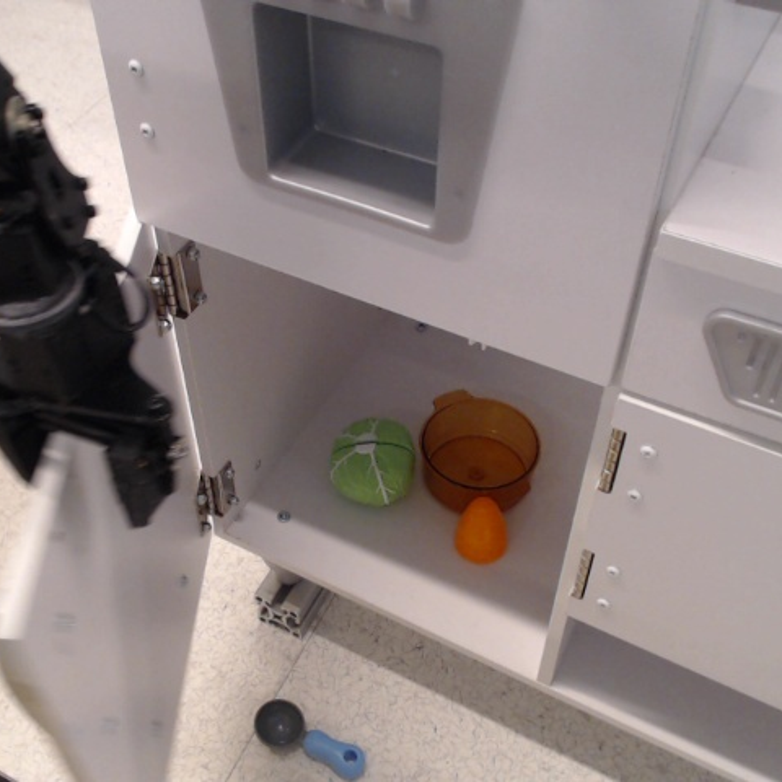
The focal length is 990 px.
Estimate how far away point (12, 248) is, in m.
0.342
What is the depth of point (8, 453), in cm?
43.5
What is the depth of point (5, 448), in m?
0.433
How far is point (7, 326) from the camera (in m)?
0.355
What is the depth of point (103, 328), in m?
0.393
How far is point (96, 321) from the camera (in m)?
0.388
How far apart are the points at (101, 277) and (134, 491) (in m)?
0.087
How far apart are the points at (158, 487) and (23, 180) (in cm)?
14.2
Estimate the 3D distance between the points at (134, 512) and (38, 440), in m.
0.062
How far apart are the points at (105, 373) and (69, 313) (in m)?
0.035
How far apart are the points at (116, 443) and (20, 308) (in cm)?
6.6
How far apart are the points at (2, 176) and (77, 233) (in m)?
0.034
